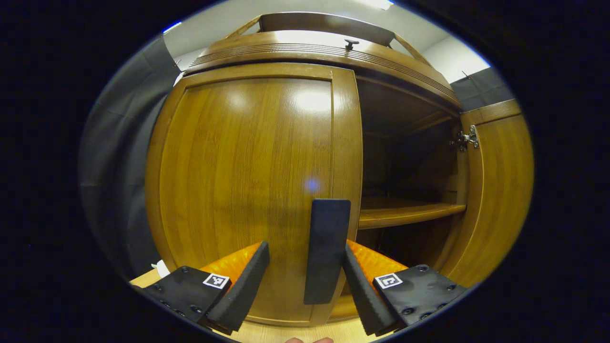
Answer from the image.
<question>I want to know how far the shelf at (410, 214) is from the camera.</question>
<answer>~16.9 centimetres</answer>
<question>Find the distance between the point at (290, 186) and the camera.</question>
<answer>~13.6 centimetres</answer>
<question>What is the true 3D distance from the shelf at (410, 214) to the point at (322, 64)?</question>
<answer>~26.7 centimetres</answer>
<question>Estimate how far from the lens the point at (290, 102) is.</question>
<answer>~14.2 centimetres</answer>
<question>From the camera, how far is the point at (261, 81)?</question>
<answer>~14.1 centimetres</answer>
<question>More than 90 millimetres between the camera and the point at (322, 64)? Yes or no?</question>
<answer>yes</answer>
